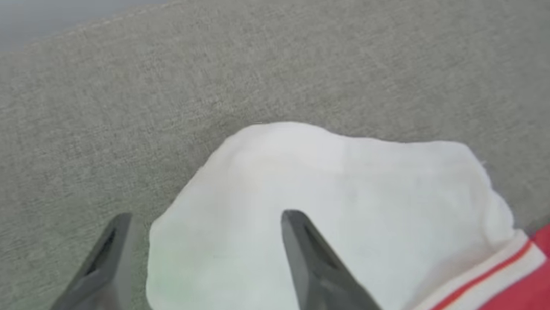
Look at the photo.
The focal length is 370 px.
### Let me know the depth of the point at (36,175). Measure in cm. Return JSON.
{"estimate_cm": 16.6}

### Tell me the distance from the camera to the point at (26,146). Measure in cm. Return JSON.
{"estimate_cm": 16.9}

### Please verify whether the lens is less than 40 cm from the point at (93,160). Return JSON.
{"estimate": true}

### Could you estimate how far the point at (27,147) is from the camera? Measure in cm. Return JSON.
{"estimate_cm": 17.0}

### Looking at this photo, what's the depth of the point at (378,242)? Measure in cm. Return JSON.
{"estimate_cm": 19.0}

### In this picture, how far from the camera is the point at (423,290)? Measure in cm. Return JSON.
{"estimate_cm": 19.0}

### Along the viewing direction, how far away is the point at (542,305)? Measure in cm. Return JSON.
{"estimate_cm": 19.3}

